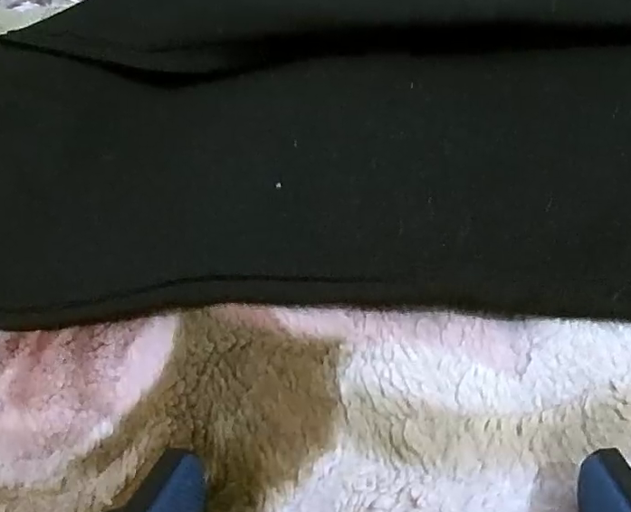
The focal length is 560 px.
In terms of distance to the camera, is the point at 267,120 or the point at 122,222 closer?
the point at 122,222

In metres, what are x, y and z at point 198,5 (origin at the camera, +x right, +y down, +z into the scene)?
(-0.063, -0.130, 0.266)

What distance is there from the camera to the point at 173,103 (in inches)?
9.63

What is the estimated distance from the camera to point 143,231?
7.02 inches

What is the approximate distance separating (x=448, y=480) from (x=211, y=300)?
0.080 m

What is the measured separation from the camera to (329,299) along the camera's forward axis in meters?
0.145

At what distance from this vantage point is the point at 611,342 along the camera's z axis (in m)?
0.130

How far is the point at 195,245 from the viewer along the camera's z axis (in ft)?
0.545

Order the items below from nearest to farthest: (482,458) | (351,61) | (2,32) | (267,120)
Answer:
1. (482,458)
2. (267,120)
3. (351,61)
4. (2,32)

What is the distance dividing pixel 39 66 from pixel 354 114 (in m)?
0.163

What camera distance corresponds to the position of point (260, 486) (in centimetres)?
11.6

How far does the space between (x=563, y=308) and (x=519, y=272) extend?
1.6 cm

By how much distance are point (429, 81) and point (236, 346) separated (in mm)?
146

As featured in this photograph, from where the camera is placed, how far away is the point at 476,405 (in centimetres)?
12.4

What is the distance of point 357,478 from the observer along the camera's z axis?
0.115 m

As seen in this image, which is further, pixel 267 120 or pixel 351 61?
pixel 351 61

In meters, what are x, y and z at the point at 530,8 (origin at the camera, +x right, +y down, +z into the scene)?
(0.100, -0.122, 0.236)

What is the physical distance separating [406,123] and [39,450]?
0.547 ft

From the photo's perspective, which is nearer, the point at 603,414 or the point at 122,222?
the point at 603,414

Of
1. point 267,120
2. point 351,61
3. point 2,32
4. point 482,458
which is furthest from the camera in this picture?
point 2,32

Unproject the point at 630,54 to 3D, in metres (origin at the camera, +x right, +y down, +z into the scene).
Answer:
(0.153, -0.105, 0.233)

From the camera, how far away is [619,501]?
8.1cm

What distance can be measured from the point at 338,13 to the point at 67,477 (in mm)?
224
